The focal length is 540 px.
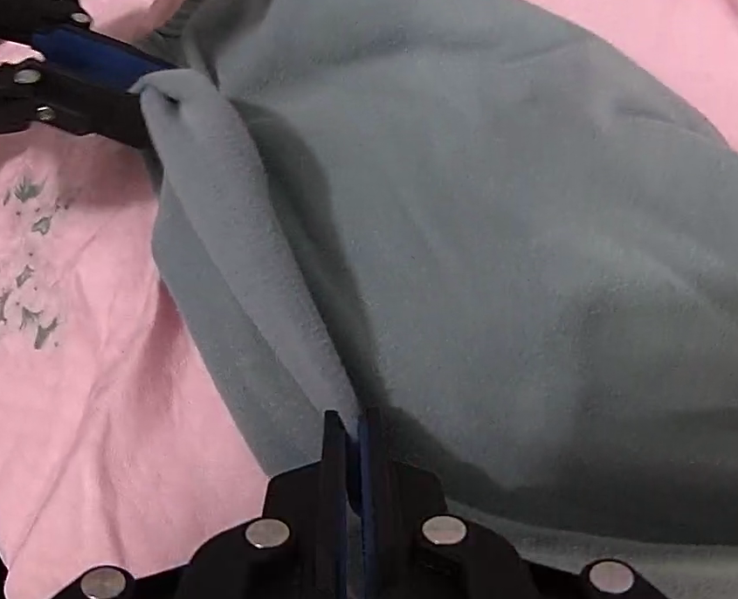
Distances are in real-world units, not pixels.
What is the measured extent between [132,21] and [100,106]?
13.0 centimetres

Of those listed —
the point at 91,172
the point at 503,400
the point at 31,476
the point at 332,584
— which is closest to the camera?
the point at 332,584

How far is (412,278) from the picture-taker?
143mm

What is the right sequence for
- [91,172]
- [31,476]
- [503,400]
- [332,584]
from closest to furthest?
[332,584]
[503,400]
[31,476]
[91,172]

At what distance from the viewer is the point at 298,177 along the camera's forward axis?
162 mm

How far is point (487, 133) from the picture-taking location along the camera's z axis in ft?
0.484

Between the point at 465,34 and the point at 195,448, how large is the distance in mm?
150

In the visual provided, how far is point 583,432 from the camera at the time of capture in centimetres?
11.6

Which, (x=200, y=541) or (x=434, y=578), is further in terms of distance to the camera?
(x=200, y=541)

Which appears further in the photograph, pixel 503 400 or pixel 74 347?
pixel 74 347

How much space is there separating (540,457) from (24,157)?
0.796ft

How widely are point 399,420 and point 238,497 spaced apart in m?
0.047

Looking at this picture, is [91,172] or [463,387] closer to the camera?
[463,387]

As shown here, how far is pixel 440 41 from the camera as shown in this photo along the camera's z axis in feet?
0.524

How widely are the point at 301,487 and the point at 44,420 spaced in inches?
4.53

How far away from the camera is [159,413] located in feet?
0.476

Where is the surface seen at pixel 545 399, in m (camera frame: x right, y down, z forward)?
(0.042, 0.024, 0.121)

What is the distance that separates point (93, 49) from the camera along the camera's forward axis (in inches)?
6.17

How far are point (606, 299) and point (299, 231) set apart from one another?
8.7 centimetres

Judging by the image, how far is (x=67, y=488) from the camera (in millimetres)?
138

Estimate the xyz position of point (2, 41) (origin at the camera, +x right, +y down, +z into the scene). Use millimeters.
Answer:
(-250, -176, 273)

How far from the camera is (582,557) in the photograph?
10.7 centimetres

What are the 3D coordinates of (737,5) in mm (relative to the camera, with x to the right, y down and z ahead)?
(143, -112, 148)
